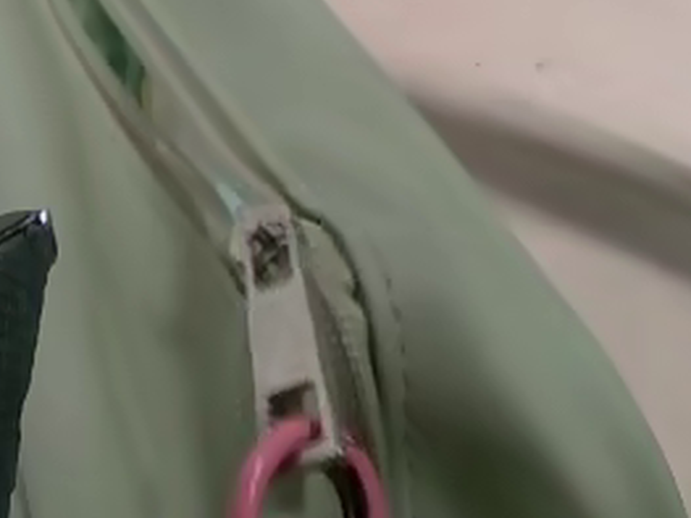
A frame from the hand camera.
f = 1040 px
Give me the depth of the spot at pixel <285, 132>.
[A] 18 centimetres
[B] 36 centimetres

A

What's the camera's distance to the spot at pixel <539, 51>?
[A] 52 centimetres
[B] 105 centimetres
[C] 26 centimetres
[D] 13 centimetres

A

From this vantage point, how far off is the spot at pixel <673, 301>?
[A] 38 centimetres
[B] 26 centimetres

A

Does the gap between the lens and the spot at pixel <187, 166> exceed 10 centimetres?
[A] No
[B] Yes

B

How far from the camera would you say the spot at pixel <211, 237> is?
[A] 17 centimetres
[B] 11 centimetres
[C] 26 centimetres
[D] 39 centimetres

A

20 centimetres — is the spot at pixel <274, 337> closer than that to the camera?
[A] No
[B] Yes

B

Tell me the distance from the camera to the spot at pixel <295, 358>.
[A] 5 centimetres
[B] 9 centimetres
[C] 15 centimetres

C

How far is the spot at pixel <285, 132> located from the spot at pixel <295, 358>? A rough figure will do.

5 centimetres

